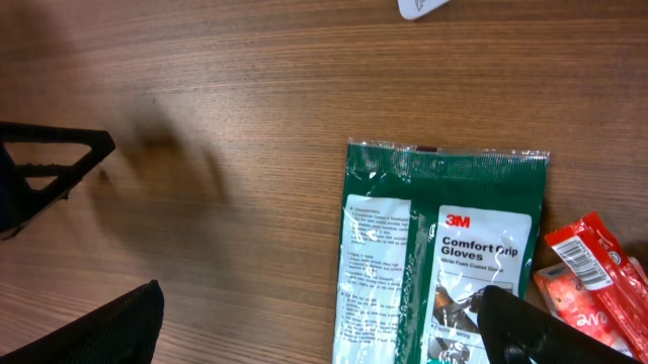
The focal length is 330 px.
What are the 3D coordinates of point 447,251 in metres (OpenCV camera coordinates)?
(0.090, 0.050, 0.232)

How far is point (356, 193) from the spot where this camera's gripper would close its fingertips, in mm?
170

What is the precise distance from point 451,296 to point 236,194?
0.193m

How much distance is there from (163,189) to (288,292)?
0.154 metres

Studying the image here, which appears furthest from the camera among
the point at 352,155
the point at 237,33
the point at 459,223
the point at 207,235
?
the point at 207,235

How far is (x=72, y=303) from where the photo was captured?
0.356 m

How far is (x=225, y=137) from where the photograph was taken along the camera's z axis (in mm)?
294

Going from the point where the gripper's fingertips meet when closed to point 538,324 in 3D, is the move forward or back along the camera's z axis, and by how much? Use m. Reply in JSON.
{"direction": "back", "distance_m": 0.025}

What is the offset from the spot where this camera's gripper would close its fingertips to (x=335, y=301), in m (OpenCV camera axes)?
(0.013, 0.067, 0.182)

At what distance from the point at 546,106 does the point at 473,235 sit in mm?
104

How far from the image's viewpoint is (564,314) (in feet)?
0.688

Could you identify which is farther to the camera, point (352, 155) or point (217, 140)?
point (217, 140)

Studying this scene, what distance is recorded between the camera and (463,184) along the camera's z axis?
23.4 cm

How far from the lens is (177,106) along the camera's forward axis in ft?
1.002

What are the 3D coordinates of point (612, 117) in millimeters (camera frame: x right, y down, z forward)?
(196, -43, 218)

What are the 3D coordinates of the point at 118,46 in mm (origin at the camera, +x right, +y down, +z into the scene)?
(-198, -133, 319)

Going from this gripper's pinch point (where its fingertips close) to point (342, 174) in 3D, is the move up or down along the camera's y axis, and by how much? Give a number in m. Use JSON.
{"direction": "up", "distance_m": 0.040}

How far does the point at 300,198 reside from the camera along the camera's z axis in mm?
279

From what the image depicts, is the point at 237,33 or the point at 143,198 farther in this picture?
the point at 143,198

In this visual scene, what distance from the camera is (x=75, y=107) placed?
0.337 metres

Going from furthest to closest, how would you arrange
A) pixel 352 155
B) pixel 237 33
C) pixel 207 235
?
pixel 207 235 → pixel 237 33 → pixel 352 155

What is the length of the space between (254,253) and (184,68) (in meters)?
0.181

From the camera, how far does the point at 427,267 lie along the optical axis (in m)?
0.237

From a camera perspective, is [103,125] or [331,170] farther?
[103,125]

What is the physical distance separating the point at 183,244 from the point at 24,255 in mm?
215

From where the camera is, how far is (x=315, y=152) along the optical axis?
27.3 cm

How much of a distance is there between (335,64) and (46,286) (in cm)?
39.7
